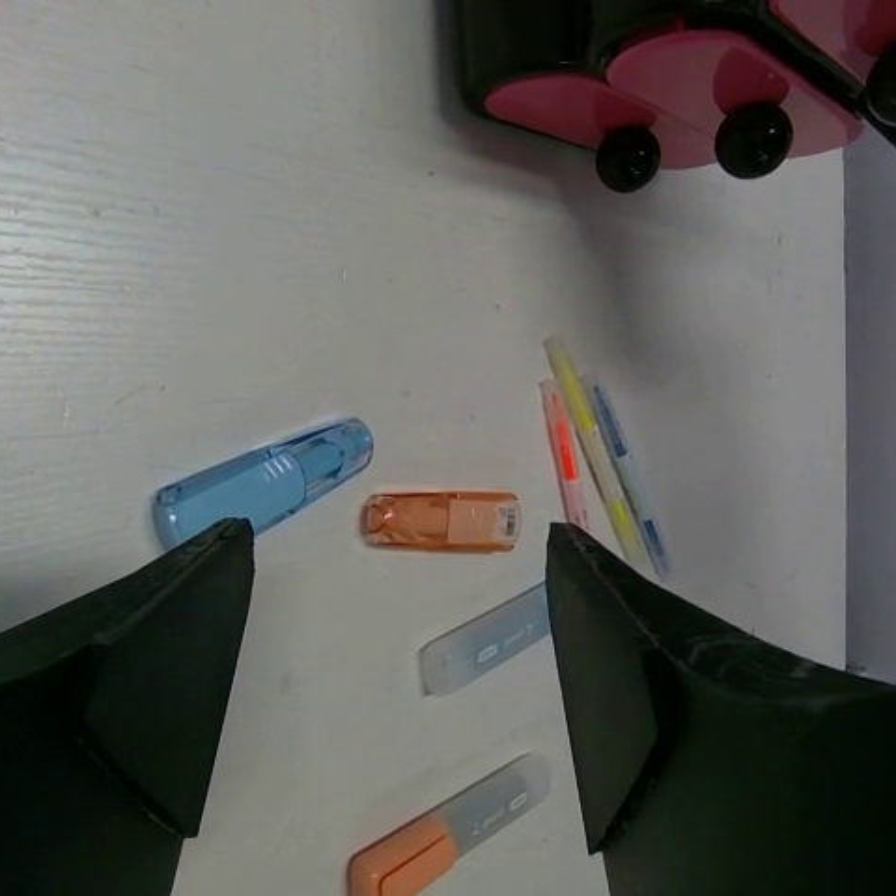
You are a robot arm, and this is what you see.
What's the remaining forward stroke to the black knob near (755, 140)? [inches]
8.3
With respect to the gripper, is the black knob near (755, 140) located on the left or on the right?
right
